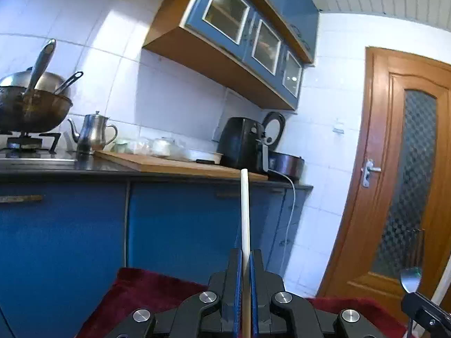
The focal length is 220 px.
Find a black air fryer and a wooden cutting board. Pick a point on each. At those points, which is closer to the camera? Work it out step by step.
Black air fryer: at (239, 145), depth ≈ 106.6 cm
Wooden cutting board: at (147, 164), depth ≈ 45.3 cm
Comparison: 45.3 < 106.6
Answer: wooden cutting board
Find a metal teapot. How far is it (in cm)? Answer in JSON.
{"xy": [91, 139], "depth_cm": 61.9}
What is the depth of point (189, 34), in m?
0.628
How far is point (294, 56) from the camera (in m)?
1.263
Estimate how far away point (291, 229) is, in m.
1.387
